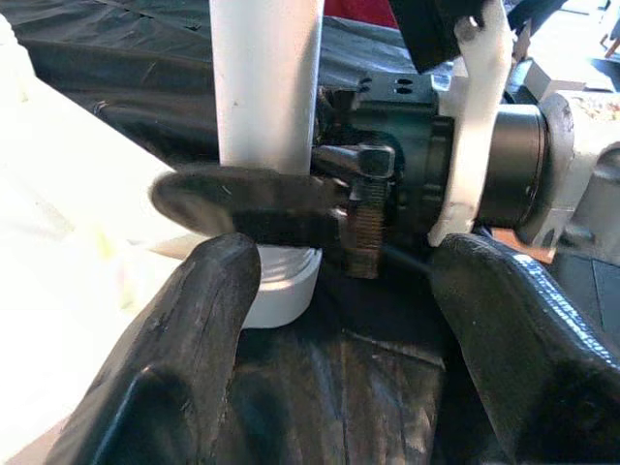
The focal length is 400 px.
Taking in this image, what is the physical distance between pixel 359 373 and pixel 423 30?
12.3 centimetres

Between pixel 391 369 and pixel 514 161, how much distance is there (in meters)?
0.093

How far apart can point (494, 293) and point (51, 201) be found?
0.187m

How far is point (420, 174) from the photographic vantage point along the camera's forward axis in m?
0.116

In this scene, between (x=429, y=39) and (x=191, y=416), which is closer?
(x=191, y=416)

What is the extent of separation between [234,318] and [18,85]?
26.4cm

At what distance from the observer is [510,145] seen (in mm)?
120

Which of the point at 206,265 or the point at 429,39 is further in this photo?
the point at 429,39

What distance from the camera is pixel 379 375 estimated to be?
0.157 metres

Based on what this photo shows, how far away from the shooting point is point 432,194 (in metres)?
0.117

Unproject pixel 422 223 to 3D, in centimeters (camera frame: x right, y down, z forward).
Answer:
(3.4, -0.2, 12.5)

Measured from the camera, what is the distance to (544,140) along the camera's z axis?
0.120m

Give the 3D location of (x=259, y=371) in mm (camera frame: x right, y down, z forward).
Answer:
(-22, 56, 154)

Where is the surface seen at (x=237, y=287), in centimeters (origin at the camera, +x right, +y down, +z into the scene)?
(-1.7, 1.2, 8.5)

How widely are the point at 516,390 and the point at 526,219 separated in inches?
3.25

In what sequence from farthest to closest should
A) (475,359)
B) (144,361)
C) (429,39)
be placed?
(429,39)
(475,359)
(144,361)

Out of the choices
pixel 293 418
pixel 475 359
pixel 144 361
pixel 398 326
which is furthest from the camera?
pixel 398 326

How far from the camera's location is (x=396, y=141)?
0.116 m

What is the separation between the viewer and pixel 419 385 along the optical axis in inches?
6.15

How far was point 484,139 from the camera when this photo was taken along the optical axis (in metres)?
0.106

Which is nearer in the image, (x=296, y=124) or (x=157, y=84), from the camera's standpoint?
(x=296, y=124)

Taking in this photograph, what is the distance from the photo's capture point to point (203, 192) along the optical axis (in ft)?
0.381

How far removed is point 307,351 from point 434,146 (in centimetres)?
9.7
